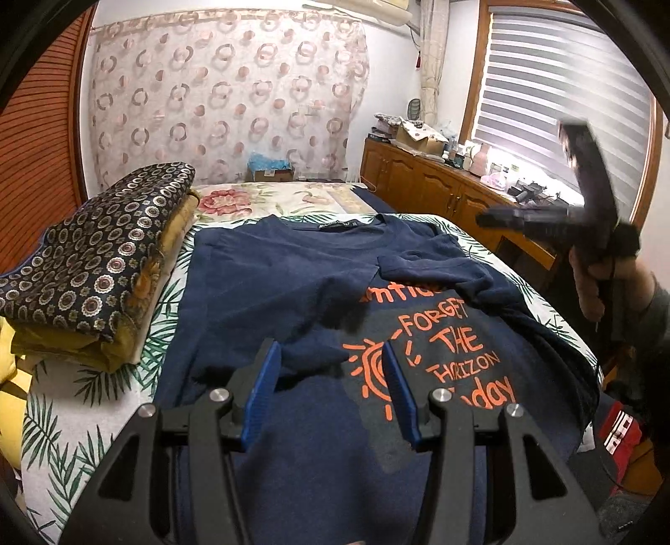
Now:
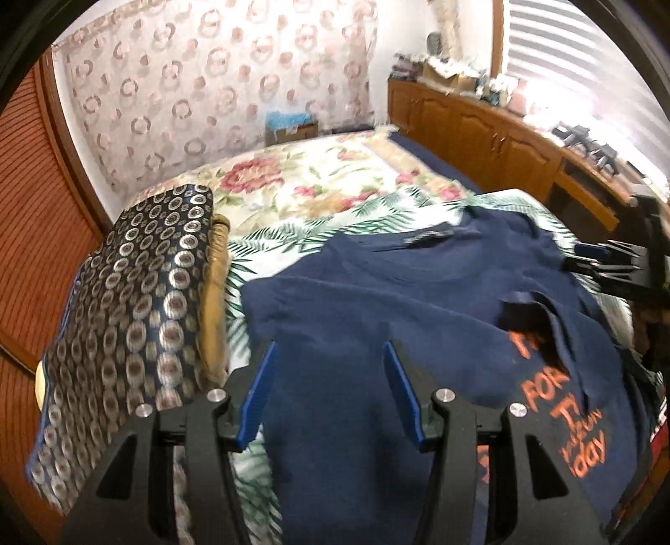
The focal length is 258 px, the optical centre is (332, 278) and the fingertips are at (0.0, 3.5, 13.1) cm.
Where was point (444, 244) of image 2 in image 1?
[349, 231]
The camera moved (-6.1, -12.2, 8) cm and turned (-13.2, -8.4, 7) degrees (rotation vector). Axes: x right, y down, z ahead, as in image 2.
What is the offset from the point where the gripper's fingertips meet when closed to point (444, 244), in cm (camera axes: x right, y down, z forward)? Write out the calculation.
Match in image 1: (349, 231)
Lens distortion: small
Corrected for the turn = (349, 231) rotated by (13.2, 8.4, -7) degrees = (380, 160)
Disparity in y = 160 - 244 = -84 px
Pixels from centre = 160 - 278 = -118 px
Depth = (focal length * move down - pixels from centre * move ahead) / disparity = (258 * (-12.2) - (-118) * 8) / (-84) = (-3147.6 - (-944)) / (-84) = -2203.6 / (-84) = 26.2 cm
Right of the camera: about 12.4 cm
Down from the camera: about -3.7 cm
From the fingertips = (right, down, depth) - fingertips = (12.4, -3.7, 26.2) - (0.0, 3.5, 13.1) = (12.4, -7.2, 13.1) cm
Is that point where the fingertips would close? no
